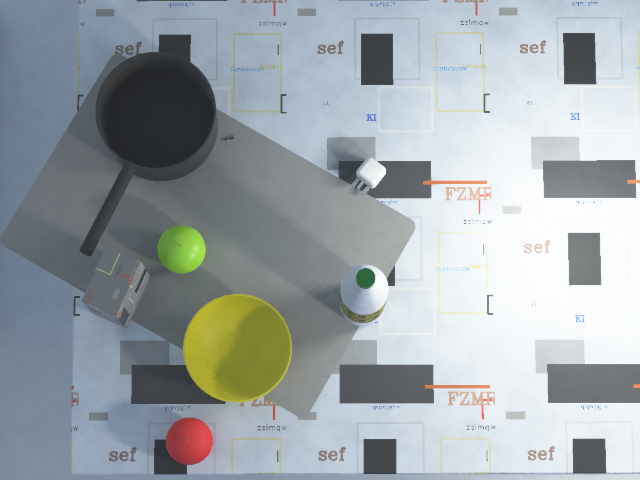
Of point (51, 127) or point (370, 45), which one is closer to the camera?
point (370, 45)

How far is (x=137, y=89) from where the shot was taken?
3391mm

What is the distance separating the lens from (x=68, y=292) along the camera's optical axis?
13.639 ft

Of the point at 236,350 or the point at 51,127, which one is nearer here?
the point at 236,350

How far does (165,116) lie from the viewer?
3383 millimetres

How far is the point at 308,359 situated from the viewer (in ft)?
10.886

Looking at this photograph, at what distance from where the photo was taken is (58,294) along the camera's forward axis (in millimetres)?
4157

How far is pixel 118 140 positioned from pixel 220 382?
17.76 inches

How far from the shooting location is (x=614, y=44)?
134.07 inches

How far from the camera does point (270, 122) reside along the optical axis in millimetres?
3385

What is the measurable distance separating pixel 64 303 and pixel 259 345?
942mm

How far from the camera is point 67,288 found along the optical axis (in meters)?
4.159

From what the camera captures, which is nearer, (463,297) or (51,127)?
(463,297)

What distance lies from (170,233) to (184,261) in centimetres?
5.3

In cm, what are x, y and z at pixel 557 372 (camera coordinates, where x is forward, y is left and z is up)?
(331.3, -39.7, -22.2)

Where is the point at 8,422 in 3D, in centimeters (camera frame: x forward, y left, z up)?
(411.3, 64.7, -37.9)

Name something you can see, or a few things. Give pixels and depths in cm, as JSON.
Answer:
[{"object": "charger", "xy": [369, 174], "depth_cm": 332.6}, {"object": "pot", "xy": [152, 124], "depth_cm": 338.1}]

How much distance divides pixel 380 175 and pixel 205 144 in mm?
301
